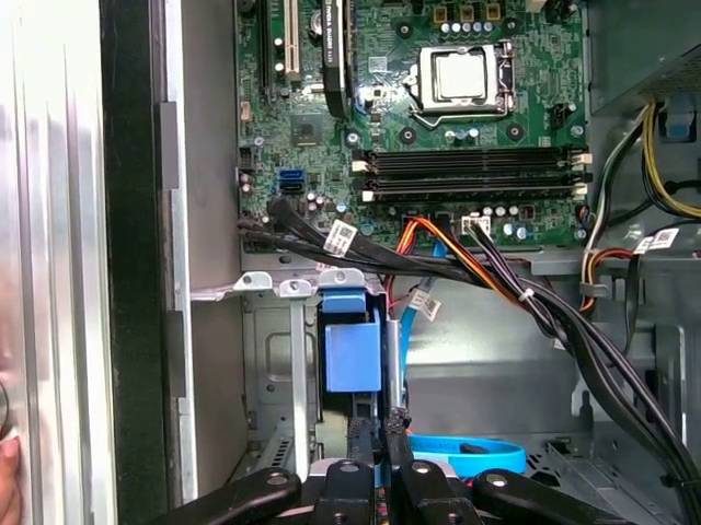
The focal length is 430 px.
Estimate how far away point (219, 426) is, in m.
0.252
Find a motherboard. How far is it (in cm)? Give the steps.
Position in the image: (390, 112)
Opposite edges: (239, 124), (585, 124)
Size in the image = 585 - 239 = 346 px
True size ≈ 24.5 cm
Distance = focal length * true size / size in the image = 430 * 24.5 / 346 = 30.4 cm
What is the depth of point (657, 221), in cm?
31.0
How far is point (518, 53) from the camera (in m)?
0.303
